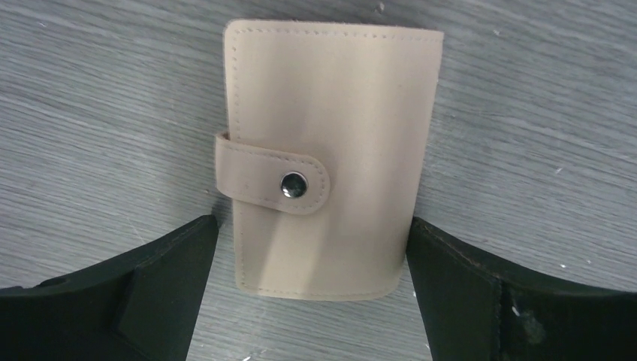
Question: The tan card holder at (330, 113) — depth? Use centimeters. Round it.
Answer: Approx. 11 centimeters

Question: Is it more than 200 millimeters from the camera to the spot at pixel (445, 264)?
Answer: No

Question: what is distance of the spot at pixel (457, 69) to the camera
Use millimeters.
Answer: Approx. 126 millimeters

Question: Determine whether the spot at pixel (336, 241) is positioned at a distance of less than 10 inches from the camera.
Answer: Yes

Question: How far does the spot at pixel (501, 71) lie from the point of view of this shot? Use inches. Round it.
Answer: Approx. 5 inches

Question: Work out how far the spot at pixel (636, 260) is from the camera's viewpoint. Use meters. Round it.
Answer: Approx. 0.16 meters

